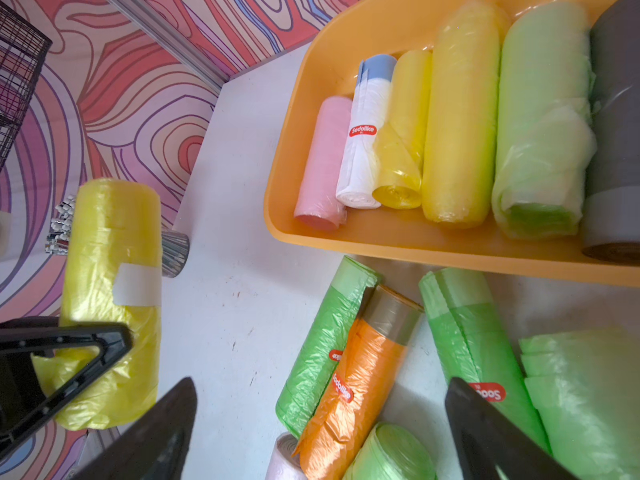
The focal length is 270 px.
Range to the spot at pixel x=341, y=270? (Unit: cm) 24.8 centimetres.
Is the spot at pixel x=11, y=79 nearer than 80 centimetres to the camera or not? Yes.
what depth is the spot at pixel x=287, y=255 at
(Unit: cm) 35.0 centimetres.
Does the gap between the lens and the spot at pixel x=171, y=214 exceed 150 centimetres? No.
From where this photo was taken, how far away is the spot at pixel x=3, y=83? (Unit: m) 0.394 metres.
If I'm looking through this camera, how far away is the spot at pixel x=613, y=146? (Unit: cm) 14.9 centimetres.
